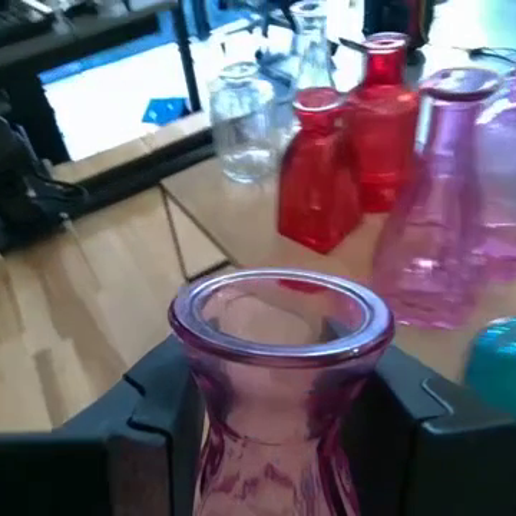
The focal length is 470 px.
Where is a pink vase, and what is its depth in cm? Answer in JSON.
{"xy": [427, 265], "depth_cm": 27.1}
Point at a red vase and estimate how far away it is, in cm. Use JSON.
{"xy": [381, 113], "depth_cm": 32.6}
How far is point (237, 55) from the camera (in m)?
3.303
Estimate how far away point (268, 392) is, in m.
0.071
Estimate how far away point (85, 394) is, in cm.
46.8
